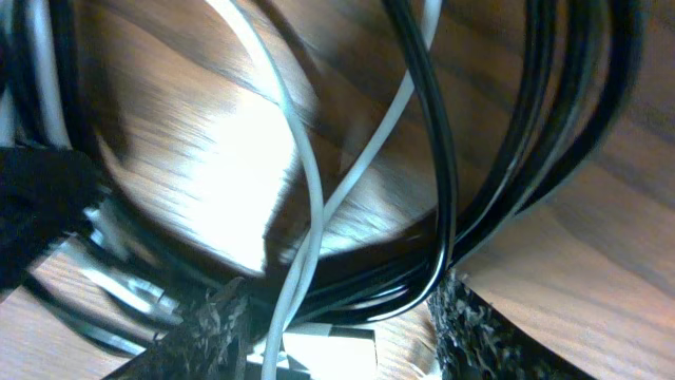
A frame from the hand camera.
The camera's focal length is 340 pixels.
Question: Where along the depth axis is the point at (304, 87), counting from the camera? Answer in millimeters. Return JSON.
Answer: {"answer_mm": 83}

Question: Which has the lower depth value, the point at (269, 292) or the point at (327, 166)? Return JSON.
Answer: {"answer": "point at (327, 166)"}

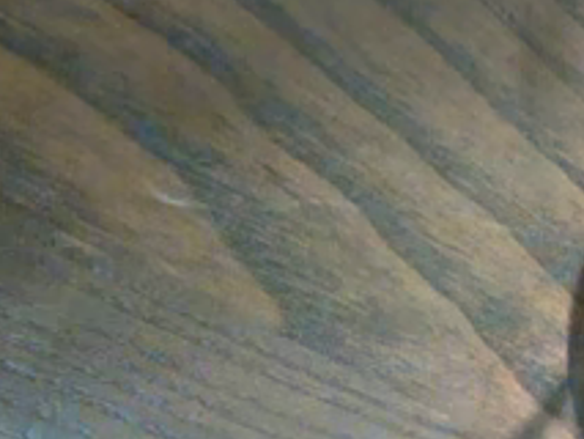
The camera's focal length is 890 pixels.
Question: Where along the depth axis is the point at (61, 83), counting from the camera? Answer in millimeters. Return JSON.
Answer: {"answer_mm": 107}

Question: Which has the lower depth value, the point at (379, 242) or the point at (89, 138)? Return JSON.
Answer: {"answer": "point at (89, 138)"}

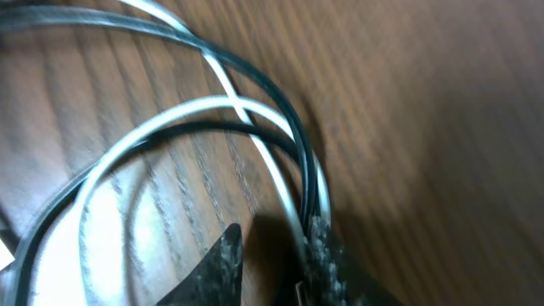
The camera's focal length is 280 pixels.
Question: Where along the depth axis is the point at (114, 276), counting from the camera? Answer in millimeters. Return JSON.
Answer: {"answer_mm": 101}

